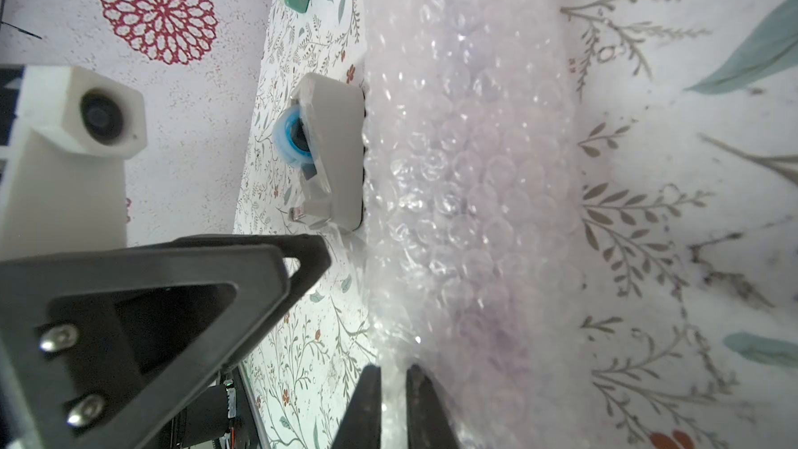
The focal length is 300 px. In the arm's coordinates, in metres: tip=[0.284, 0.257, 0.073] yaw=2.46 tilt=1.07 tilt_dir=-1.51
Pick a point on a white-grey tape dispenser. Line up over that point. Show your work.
White-grey tape dispenser: pixel (334, 154)
Going straight down, the gripper lands at: (404, 383)
Gap right in the image: about -0.117 m
Gap up in the image: about 0.123 m
Image right, in the arm's axes = (cos(yaw), sin(yaw)) = (cos(2.46), sin(2.46)) = (-0.777, 0.630)
Image up, in the arm's axes = (-sin(yaw), cos(yaw)) = (-0.630, -0.777)
Move = gap right * image right + gap up * image up = -0.117 * (-0.777, 0.630) + 0.123 * (-0.630, -0.777) = (0.013, -0.169) m
New position = tip + move = (0.284, 0.257) + (0.013, -0.169) = (0.297, 0.088) m
Distance to move = sqrt(0.013^2 + (-0.169)^2) = 0.169 m
Lined up already (within 0.02 m)? 0.169 >= 0.02, so no
